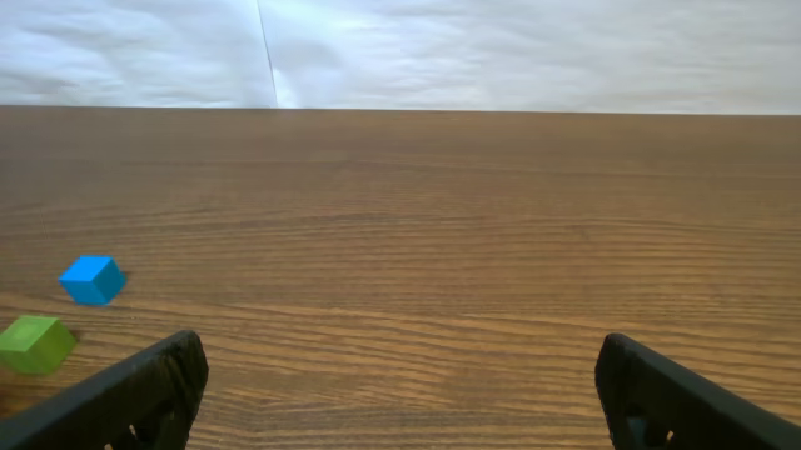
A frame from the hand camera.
- If you stood beside the camera facing the same way as the lens, which side is the blue cube near (93, 279) on, left or right? Format: JSON
- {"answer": "left"}
- If you ran np.fliplr on the photo, which side would the blue cube near (93, 279) appear on, right or left? Format: JSON
- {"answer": "right"}
- If the camera rolled a full turn around its lens axis, which side of the image would the green cube near (36, 344) be on, left or right? Format: JSON
- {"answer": "left"}
